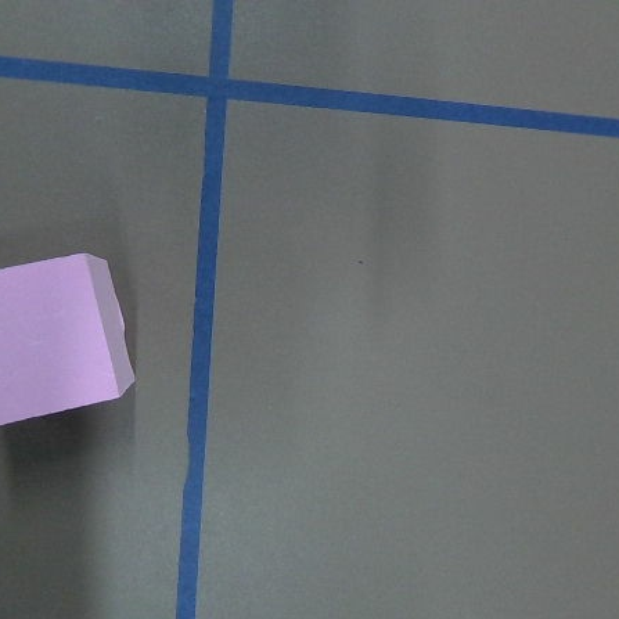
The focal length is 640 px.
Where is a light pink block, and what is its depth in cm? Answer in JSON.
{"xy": [33, 341], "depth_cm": 26.4}
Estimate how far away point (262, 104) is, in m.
0.333
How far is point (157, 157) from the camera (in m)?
0.328
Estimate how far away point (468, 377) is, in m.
0.355
